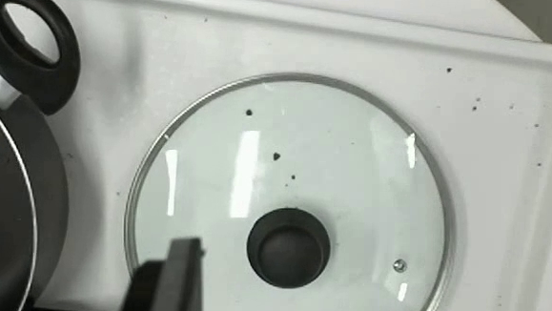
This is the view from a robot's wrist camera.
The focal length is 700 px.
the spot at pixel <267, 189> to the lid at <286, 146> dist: 3.6 centimetres
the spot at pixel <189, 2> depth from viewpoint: 49.0 centimetres
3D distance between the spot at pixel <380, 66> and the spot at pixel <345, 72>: 2.6 centimetres
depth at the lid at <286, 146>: 52.4 centimetres
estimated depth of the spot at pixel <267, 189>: 53.0 centimetres
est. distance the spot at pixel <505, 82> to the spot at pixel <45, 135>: 32.8 centimetres
